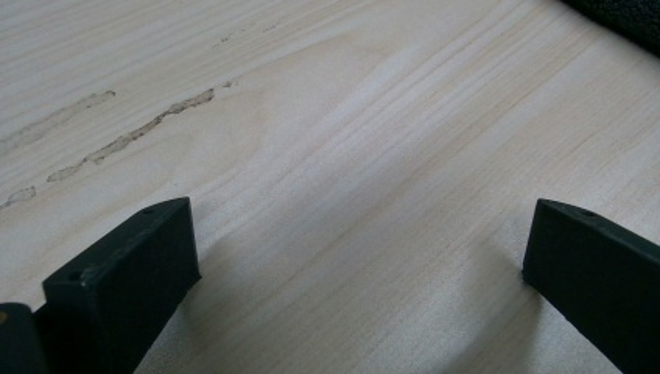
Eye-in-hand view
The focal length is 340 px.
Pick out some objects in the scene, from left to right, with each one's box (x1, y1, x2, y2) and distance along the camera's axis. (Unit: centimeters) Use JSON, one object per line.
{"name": "black textured object", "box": [34, 198, 201, 374], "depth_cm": 6.3}
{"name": "black textured object", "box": [523, 199, 660, 372], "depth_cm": 6.9}

